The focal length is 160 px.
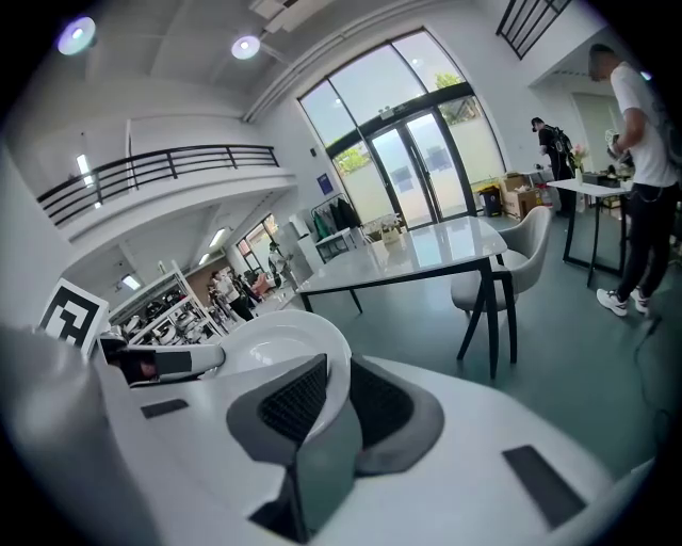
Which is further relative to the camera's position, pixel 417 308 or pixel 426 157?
pixel 426 157

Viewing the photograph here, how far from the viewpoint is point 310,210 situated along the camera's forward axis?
3.93 meters

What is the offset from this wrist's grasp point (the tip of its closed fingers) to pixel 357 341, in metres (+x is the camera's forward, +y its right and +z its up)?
(1.233, 0.144, -0.528)

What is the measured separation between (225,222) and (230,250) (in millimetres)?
2359

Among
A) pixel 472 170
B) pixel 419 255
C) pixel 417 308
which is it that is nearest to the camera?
pixel 419 255

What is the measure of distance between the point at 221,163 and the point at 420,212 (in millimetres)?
4244

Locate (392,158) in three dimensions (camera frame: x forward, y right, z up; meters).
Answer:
(2.933, 1.092, 2.506)

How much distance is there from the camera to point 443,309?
118.0cm

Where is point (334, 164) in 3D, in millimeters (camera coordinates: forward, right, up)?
(3433, -185, 2654)

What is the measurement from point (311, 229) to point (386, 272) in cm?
371.7

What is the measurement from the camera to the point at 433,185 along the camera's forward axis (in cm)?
285.2

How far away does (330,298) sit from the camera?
95.68 inches

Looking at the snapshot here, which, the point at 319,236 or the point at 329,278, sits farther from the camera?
the point at 319,236

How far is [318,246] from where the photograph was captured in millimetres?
3191

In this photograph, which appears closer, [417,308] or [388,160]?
[417,308]

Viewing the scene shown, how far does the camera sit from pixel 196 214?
2.58 meters

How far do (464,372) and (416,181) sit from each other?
3526 mm

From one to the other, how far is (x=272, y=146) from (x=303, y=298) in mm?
4512

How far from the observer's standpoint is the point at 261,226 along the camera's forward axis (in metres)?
5.30

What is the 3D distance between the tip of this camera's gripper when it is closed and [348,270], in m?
0.84

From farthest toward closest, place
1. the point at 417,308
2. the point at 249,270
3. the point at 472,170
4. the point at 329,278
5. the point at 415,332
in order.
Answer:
the point at 249,270, the point at 472,170, the point at 417,308, the point at 415,332, the point at 329,278

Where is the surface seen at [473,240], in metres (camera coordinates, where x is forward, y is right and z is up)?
(0.562, 0.557, 0.146)

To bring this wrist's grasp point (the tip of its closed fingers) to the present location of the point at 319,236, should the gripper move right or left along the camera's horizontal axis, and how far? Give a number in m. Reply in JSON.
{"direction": "left", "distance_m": 0.554}

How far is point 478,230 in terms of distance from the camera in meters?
0.61

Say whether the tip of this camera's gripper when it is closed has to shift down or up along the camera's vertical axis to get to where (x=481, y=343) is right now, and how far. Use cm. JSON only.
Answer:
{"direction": "down", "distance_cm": 37.2}

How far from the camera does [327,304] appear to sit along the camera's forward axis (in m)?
2.29

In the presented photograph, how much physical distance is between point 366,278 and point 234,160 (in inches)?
149.12
